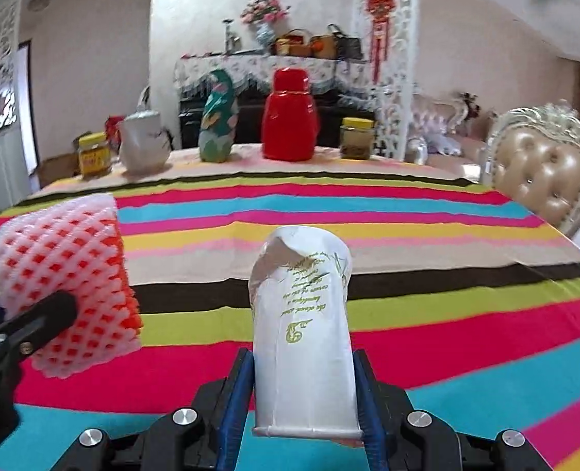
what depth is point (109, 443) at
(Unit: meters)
0.059 m
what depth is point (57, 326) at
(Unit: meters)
0.113 m
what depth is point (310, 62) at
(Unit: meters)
2.326 m
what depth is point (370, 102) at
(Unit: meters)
2.520 m
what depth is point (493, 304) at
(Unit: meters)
0.295 m
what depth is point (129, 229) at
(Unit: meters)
0.437 m
